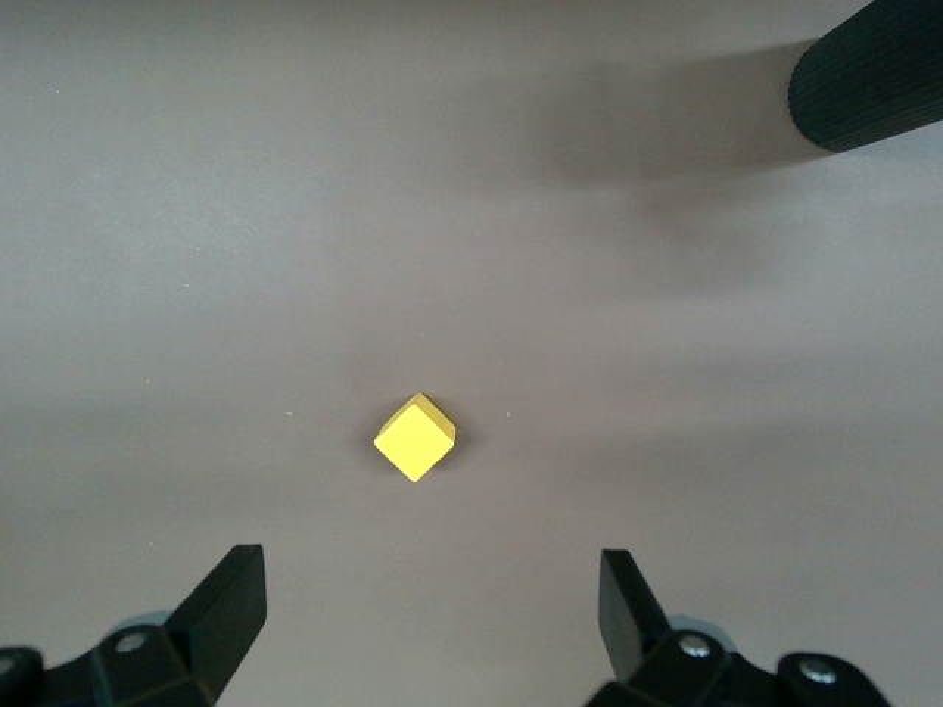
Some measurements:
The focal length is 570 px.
**Question:** What is the lateral distance, with direction, from the gripper tips to the small bright yellow cube at [417, 435]?
**Answer:** Left: 3.3 cm

**Question:** How far must you still advance to be level with the small bright yellow cube at [417, 435]?
**Answer:** 29.7 cm

